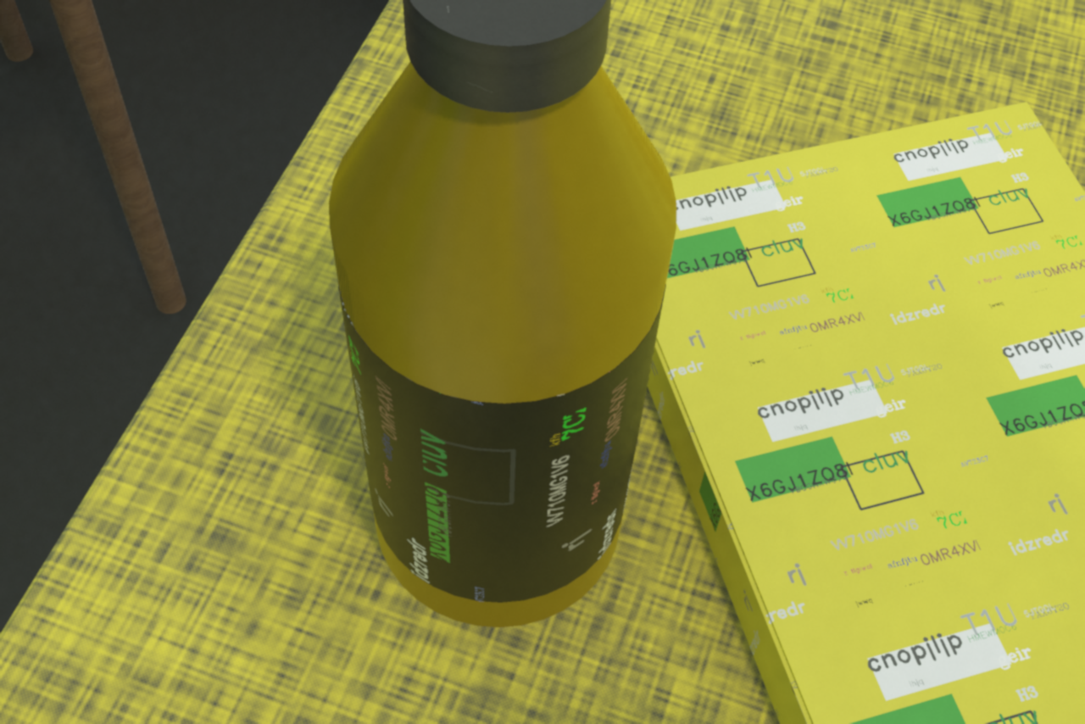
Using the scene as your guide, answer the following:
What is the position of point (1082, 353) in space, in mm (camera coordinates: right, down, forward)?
(135, -2, 345)

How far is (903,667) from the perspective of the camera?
0.983ft

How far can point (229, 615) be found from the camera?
1.056ft

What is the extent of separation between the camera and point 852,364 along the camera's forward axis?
341 millimetres

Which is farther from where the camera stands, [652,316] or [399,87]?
[652,316]

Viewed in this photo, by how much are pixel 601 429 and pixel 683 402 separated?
0.261 feet

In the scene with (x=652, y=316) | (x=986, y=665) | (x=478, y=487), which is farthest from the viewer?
(x=986, y=665)

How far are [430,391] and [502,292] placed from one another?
2.9 cm

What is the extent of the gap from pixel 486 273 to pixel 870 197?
18.5cm

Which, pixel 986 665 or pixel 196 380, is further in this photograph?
pixel 196 380

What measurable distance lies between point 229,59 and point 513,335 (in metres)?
1.337

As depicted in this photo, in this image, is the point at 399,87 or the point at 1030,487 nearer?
the point at 399,87

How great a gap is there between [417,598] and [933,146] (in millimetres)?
187

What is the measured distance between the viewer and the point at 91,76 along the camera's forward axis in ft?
3.401

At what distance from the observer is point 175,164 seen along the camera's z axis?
1397 millimetres

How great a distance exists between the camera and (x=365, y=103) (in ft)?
1.342

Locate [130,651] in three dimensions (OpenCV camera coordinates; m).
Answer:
(-0.094, 0.066, 0.316)

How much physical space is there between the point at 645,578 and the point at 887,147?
0.460 feet

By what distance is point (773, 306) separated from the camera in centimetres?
35.0

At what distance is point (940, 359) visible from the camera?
343 mm

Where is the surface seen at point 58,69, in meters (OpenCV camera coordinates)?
(-0.511, -0.308, 1.461)

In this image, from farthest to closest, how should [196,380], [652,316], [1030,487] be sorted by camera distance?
[196,380] > [1030,487] > [652,316]

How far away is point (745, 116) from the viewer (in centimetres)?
41.1
